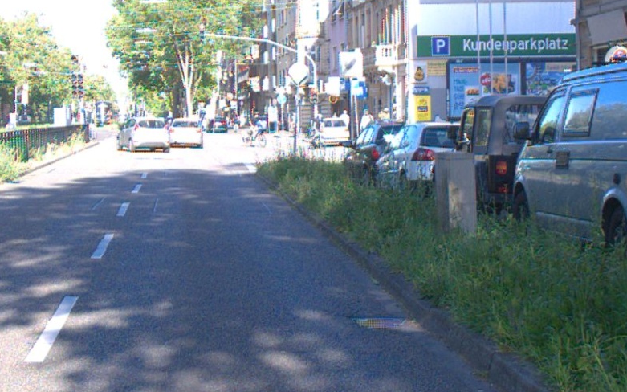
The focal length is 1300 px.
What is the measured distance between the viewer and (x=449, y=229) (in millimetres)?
13257

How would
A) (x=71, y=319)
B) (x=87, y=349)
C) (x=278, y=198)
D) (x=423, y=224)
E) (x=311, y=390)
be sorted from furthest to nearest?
(x=278, y=198)
(x=423, y=224)
(x=71, y=319)
(x=87, y=349)
(x=311, y=390)

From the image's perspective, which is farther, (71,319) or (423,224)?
(423,224)

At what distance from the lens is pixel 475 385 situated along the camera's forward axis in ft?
26.4

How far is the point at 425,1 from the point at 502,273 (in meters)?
56.3

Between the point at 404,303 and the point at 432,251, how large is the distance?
2.31ft

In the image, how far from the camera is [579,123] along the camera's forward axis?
1420 cm

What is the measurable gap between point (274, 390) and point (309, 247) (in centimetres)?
849

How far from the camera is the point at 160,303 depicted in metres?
11.0

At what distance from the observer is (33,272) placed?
1288 centimetres

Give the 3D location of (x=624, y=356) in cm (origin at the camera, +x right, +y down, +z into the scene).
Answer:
(161, 79, 694)

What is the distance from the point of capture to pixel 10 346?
347 inches

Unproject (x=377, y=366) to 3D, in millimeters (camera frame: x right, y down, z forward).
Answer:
(412, 1052, 8528)

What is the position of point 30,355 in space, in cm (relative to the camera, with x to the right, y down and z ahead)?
(-185, 100, 844)

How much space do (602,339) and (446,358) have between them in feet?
5.76

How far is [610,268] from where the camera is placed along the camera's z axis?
9.26m

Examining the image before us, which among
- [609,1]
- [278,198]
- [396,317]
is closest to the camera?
[396,317]

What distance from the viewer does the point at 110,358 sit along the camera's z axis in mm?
8501

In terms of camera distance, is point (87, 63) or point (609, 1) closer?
point (609, 1)

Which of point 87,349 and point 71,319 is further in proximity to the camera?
point 71,319

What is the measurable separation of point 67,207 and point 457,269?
1249 centimetres

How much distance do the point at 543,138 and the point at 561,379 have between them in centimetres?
835

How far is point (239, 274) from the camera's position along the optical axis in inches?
521
